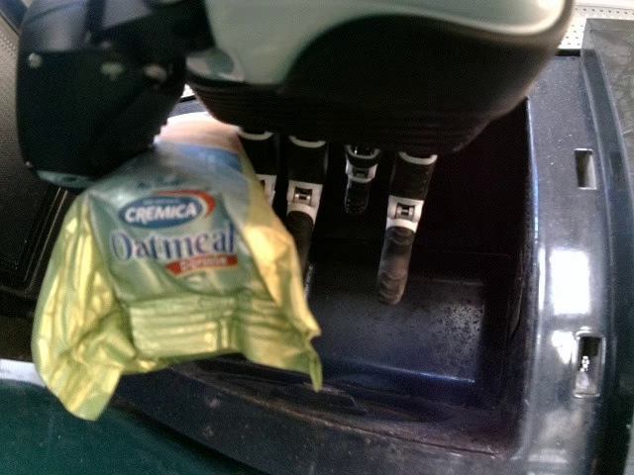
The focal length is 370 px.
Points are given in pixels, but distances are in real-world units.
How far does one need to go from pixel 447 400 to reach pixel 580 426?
0.302m

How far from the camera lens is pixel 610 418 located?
0.346 ft

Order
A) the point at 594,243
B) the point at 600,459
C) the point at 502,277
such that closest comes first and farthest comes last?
the point at 600,459 < the point at 594,243 < the point at 502,277

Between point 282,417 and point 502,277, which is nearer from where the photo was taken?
point 282,417

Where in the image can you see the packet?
(178,262)

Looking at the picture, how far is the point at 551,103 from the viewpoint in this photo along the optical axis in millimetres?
179

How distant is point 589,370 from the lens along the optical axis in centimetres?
12.3

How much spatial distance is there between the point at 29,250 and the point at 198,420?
0.558 feet

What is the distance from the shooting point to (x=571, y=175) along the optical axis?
160 mm

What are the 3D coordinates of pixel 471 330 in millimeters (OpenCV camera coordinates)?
(152, 118, 423)

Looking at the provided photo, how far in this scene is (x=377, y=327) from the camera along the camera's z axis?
469 mm

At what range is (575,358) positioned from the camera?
0.128 m

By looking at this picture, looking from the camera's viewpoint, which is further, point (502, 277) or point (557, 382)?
point (502, 277)

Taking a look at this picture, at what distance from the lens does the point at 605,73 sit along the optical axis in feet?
0.458

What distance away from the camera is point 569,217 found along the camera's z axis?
153mm

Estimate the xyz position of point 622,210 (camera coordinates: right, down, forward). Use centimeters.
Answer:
(11.3, -0.9, 12.6)

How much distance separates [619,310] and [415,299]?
0.350 meters

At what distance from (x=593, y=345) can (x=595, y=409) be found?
0.026 metres
